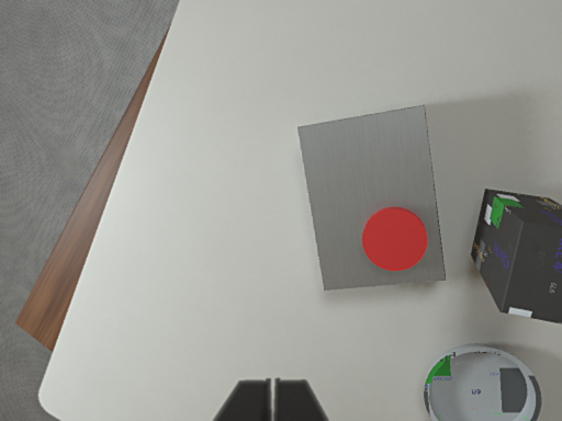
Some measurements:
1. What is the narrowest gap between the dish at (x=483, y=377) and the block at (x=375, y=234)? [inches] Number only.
2.3
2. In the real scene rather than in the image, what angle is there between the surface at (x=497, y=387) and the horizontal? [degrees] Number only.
0
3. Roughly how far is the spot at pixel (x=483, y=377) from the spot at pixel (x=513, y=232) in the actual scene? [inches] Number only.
6.4
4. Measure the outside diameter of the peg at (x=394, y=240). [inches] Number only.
1.6
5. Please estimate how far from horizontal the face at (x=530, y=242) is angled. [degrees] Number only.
0
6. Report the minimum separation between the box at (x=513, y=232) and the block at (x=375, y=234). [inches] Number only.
0.8
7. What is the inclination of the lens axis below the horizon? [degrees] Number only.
73
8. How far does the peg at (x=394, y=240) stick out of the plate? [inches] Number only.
0.4
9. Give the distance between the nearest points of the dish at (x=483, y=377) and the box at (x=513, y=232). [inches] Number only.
2.4
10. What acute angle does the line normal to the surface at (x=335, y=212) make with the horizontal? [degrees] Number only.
90
